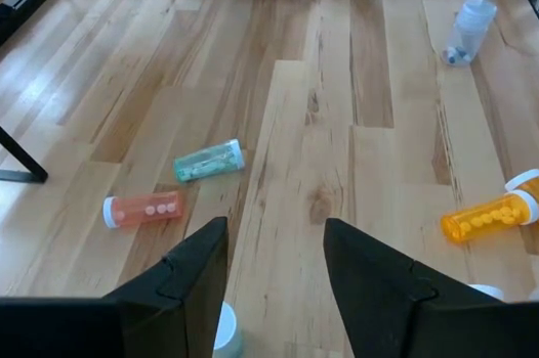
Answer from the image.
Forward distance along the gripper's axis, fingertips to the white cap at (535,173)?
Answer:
5.6in
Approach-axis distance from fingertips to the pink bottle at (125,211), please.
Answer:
6.2in
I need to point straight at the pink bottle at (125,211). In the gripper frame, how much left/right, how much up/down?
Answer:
Left by 4.6in; down by 2.7in
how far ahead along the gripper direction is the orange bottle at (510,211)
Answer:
5.0in
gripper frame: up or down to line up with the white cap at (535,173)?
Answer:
Down
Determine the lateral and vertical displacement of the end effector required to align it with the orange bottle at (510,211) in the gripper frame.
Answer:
Right by 7.3in; down by 2.1in
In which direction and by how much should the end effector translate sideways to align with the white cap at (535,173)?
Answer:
Right by 8.2in
